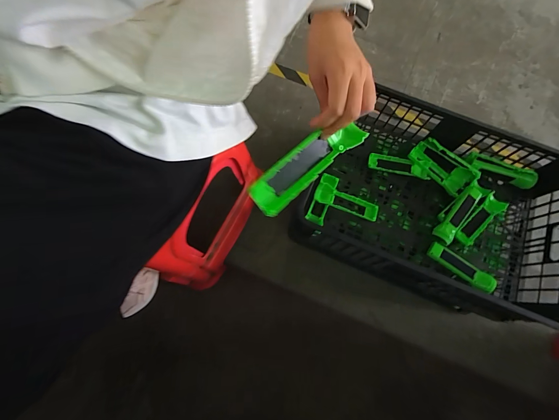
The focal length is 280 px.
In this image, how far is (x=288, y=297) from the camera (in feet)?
2.810

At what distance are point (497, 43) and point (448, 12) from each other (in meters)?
0.210

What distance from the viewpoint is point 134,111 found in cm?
23.0

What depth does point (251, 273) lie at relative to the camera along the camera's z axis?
2.860ft

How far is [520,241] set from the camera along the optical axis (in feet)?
2.420

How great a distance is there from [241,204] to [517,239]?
2.375 feet

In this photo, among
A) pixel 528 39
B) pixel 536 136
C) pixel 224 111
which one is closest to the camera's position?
pixel 224 111

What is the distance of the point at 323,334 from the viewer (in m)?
0.829

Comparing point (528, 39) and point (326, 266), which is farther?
point (528, 39)

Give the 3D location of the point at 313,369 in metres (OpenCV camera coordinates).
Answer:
(0.098, 0.454, 0.808)

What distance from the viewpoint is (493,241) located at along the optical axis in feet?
2.451

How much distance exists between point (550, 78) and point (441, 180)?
0.670m

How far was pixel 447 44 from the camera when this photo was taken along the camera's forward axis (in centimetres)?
102.7

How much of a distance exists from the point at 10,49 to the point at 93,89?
49 millimetres

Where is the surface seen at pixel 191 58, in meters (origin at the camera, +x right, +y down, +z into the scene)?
(-0.066, -0.113, 0.212)

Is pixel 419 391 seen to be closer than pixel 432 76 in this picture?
Yes

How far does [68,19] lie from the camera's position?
17.9 cm

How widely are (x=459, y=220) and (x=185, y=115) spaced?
732 mm

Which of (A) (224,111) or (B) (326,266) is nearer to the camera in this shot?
(A) (224,111)

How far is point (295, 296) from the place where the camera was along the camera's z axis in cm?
85.5

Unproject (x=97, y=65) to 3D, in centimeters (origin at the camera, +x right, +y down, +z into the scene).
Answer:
(-13.4, -10.6, 20.8)

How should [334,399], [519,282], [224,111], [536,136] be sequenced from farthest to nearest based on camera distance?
[536,136]
[334,399]
[519,282]
[224,111]

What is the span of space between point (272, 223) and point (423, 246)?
414mm
